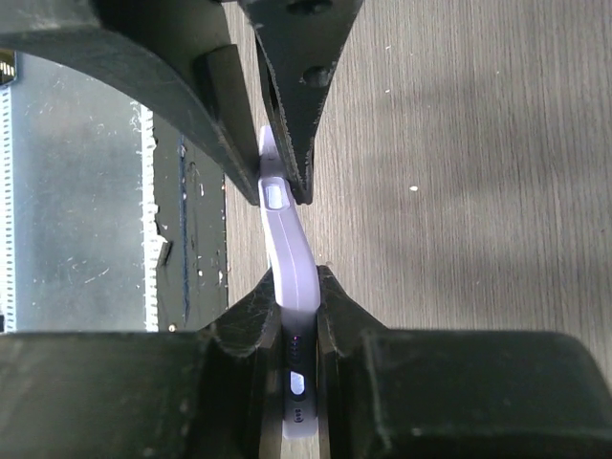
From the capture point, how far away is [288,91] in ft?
0.322

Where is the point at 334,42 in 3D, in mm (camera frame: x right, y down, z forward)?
(6, -40, 79)

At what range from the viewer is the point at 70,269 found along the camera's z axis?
523mm

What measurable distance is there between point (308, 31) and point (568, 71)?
23.7 centimetres

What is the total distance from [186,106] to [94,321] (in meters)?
0.494

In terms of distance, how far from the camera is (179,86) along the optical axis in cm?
9.1

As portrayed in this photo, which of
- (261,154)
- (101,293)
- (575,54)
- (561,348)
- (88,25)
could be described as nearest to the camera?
(561,348)

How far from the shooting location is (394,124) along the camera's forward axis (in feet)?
0.955

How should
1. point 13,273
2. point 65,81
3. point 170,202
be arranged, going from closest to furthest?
point 170,202 < point 65,81 < point 13,273

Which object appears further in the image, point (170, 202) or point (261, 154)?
point (170, 202)

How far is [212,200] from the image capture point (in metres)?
0.387

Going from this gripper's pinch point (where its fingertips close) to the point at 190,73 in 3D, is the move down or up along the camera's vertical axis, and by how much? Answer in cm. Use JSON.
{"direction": "up", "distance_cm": 5.7}

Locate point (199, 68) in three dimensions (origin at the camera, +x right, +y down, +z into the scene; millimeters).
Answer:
(-28, -42, 96)

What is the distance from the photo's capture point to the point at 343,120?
12.33 inches

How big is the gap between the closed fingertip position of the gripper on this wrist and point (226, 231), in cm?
24.5

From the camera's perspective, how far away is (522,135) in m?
0.247

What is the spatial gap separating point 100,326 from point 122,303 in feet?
0.193

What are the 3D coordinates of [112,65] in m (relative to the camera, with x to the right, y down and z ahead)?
(-0.041, -0.035, 0.078)

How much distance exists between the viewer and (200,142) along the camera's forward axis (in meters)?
0.120

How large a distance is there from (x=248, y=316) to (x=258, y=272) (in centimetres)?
27.0

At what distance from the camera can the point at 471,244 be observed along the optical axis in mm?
263

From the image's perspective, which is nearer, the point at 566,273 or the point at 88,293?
the point at 566,273

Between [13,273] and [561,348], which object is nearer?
[561,348]

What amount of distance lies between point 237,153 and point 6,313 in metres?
0.715

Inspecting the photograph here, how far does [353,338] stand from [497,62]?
0.834 feet

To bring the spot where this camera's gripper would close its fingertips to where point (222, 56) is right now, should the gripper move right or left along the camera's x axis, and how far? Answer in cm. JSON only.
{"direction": "left", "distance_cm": 2.4}

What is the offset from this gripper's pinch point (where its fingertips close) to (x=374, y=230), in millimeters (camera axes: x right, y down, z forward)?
(56, -17, 150)
